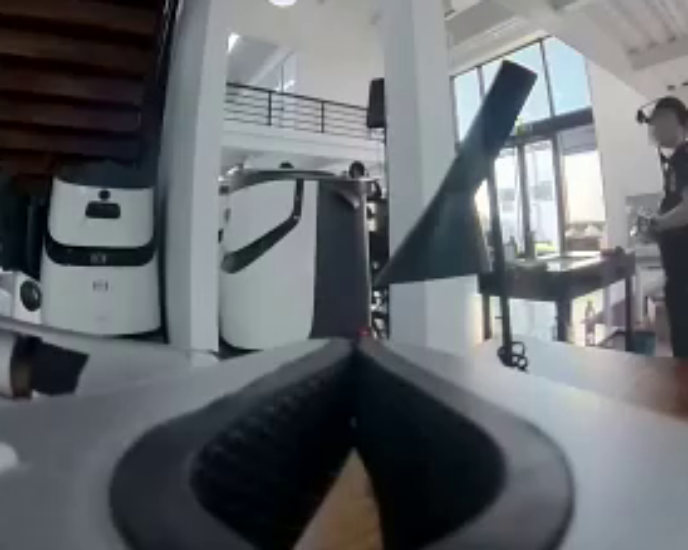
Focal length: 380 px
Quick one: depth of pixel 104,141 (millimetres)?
2486 mm, roughly.

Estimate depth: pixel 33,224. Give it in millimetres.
Somewhere near 2150 mm.

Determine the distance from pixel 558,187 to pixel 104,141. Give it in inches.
Around 288 in, point to point.

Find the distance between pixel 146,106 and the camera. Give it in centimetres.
Somewhere near 230 cm.

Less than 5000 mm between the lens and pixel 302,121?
No.

